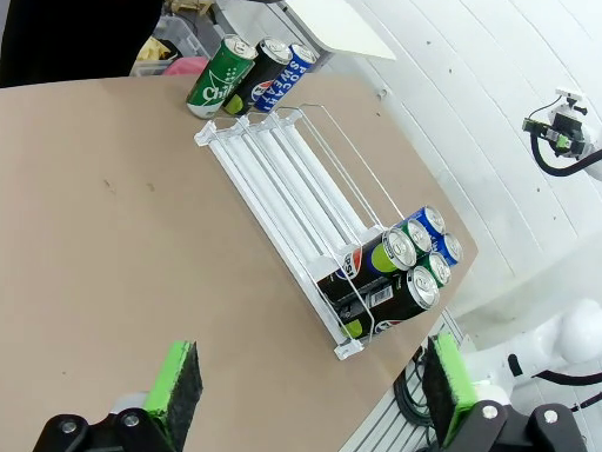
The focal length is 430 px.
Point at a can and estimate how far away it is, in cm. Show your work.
Pixel: (232, 62)
Edge pixels: (205, 68), (234, 87)
Span in pixels = √((234 − 205)² + (87 − 68)²) = 35 px
True span ≈ 4.9 cm
Depth = focal length × true span / span in pixels = 430 × 4.9 / 35 = 60.2 cm
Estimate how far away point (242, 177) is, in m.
0.606
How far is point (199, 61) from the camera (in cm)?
194.1
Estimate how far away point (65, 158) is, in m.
0.460
